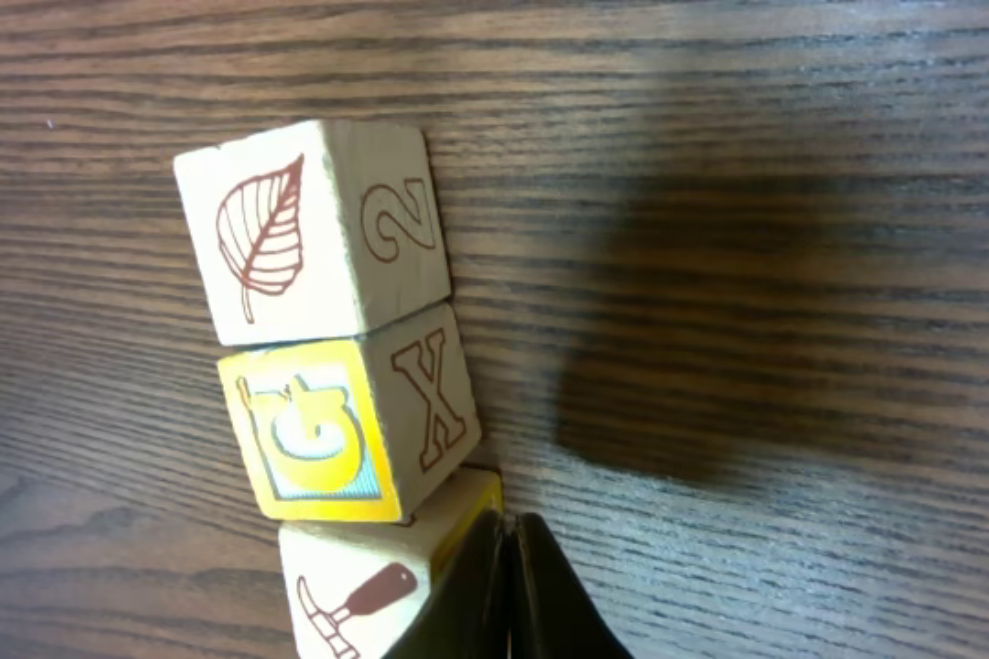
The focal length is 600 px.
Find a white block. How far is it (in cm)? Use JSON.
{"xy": [310, 200], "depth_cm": 8.2}
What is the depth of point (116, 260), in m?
0.144
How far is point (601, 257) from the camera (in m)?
0.100
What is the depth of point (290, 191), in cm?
8.3
